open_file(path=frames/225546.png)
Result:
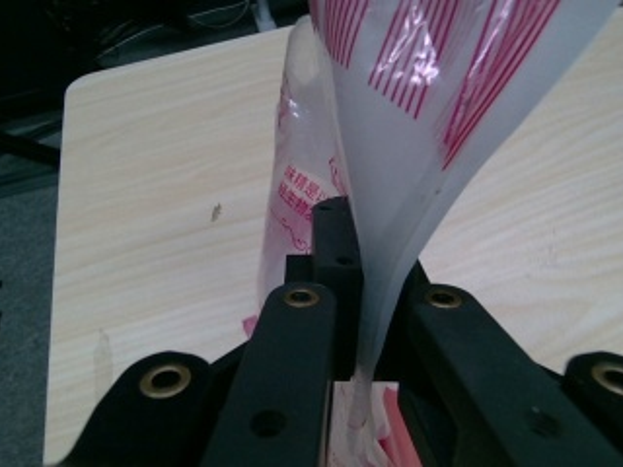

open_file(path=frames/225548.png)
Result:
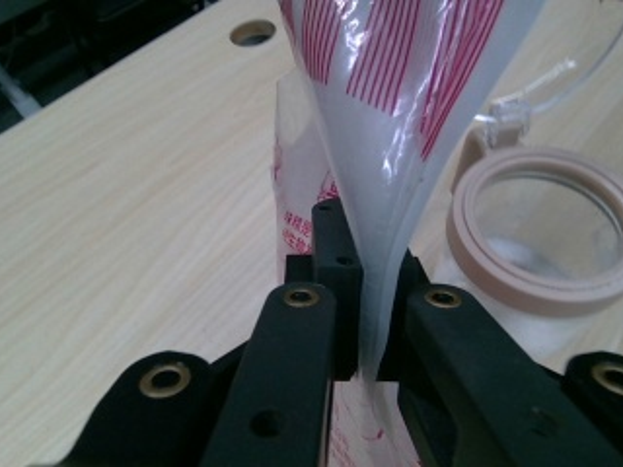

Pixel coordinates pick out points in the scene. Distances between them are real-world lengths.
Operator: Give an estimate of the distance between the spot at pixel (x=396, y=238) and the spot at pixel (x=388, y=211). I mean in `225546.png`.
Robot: 0.006 metres
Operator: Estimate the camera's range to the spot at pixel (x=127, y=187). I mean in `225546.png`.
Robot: 0.315 metres
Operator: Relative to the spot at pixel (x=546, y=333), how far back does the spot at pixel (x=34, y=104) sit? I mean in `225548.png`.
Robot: 1.237 metres
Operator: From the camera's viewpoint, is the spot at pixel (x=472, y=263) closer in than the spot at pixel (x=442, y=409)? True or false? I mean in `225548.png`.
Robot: false
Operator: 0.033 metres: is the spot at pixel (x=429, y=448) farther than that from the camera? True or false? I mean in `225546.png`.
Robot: true
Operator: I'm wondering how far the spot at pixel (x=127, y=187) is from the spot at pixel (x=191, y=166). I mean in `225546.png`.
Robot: 0.049 metres
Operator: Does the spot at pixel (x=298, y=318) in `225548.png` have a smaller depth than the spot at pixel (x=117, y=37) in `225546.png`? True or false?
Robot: true
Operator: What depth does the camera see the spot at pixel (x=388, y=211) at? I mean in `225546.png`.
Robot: 0.085 metres
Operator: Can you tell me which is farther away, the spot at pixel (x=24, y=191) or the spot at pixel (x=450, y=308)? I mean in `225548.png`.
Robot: the spot at pixel (x=24, y=191)
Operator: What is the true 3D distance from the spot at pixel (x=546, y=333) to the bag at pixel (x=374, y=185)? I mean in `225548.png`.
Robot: 0.143 metres
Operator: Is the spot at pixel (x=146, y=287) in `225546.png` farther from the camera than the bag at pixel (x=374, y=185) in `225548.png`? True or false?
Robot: true
